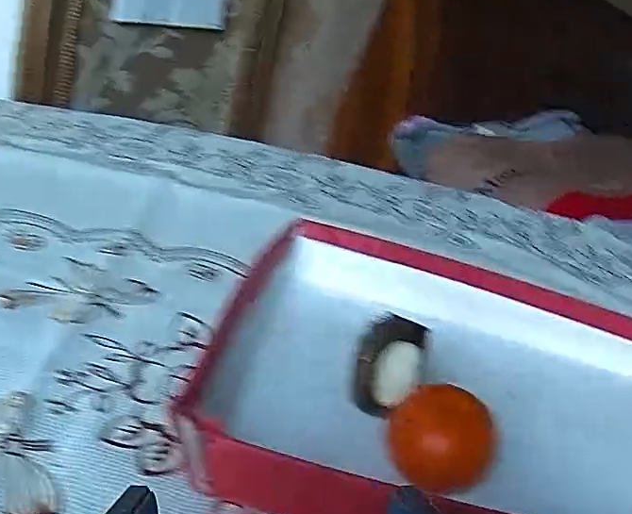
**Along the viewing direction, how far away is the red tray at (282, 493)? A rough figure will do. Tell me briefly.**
0.22 metres from the camera.

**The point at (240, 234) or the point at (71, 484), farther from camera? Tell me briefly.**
The point at (240, 234).

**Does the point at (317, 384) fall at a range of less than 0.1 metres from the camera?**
Nope

